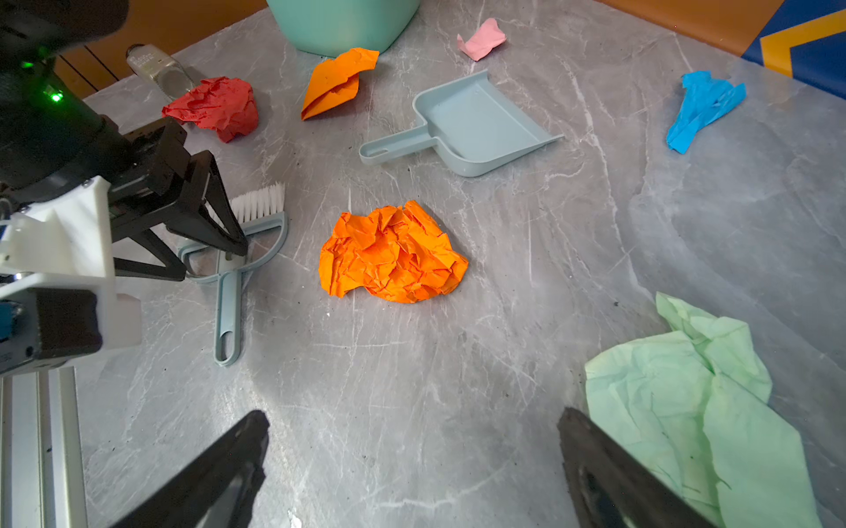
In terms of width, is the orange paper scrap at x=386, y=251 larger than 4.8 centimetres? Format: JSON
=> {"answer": true}
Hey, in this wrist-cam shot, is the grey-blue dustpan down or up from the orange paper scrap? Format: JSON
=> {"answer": "up"}
